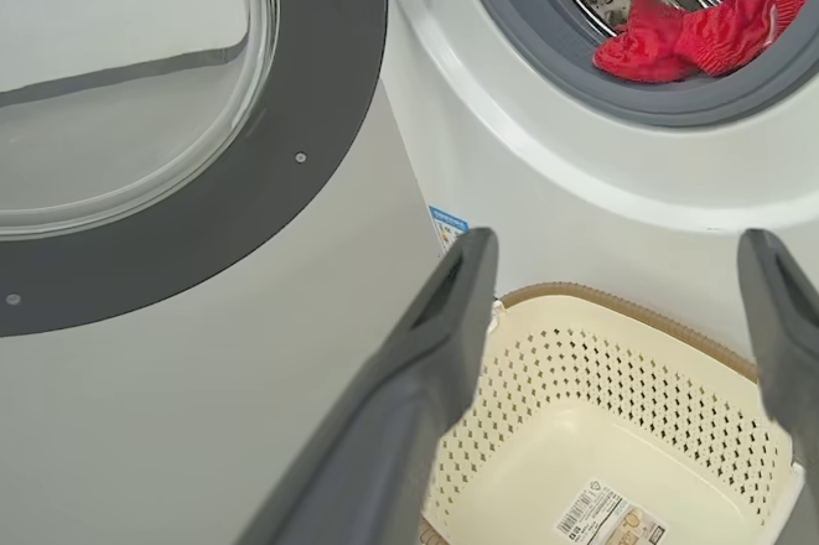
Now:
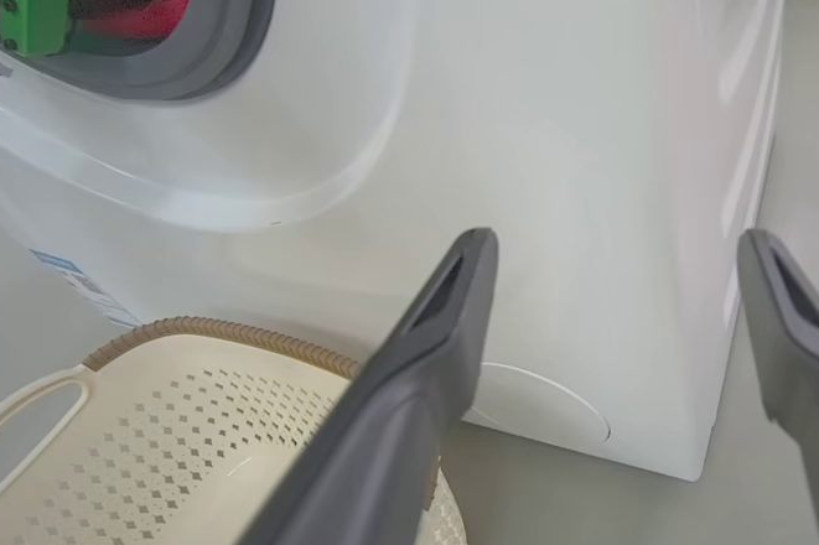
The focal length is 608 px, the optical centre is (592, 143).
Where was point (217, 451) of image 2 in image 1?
[546, 396]
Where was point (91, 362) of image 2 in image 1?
[504, 300]
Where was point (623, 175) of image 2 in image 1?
out of view
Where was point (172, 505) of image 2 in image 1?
[510, 430]
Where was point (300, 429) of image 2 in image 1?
[622, 394]
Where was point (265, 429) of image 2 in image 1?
[588, 389]
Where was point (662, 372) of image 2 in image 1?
out of view
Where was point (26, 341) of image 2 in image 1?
[369, 275]
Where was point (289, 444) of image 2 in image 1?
[603, 406]
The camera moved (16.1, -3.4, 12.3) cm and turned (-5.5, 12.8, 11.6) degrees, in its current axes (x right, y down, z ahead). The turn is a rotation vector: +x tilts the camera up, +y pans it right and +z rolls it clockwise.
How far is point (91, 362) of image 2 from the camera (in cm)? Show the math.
Same point in image 1: (504, 300)
Lens distortion: too large to triangulate
Estimated depth ≈ 39.0 cm
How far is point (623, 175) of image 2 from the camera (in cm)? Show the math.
Same point in image 1: out of view, so can't triangulate
Estimated depth ≈ 20.8 cm
